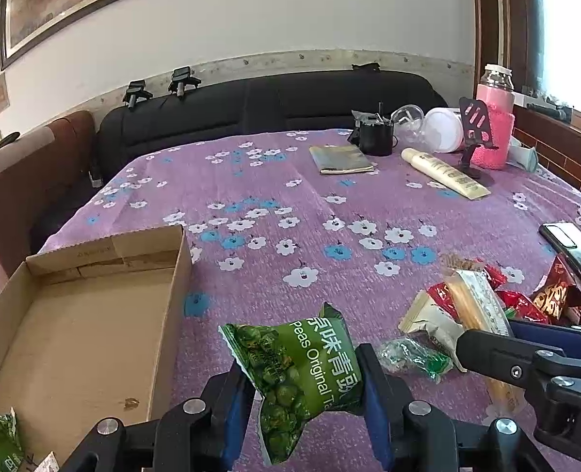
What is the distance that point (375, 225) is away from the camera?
285 millimetres

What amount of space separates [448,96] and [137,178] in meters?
1.781

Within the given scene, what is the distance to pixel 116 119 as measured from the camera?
1.284 m

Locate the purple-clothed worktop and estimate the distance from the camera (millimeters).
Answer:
(289,209), 323 millimeters

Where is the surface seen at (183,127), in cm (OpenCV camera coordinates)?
(-51.1, -53.2, 130.2)

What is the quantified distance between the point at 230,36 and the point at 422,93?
1054 mm

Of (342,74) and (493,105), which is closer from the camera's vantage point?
(493,105)

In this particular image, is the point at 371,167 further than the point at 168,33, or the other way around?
the point at 168,33

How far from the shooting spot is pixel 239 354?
0.089 m

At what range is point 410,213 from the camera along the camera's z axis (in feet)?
0.983

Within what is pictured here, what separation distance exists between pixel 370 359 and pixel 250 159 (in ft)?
1.444

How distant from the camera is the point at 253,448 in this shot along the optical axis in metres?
0.123

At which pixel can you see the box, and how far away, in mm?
[67, 340], 182 mm

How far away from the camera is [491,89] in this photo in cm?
36.1

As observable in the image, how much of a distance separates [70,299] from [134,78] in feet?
5.433

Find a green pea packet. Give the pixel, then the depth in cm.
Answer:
(305,369), 9.0 cm

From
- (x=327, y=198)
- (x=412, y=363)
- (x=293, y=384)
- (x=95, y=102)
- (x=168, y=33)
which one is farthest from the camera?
(x=95, y=102)

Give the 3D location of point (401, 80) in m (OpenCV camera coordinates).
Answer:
(0.556, -0.827, 1.325)

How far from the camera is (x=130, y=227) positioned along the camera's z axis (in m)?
0.323

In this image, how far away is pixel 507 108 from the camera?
0.359m
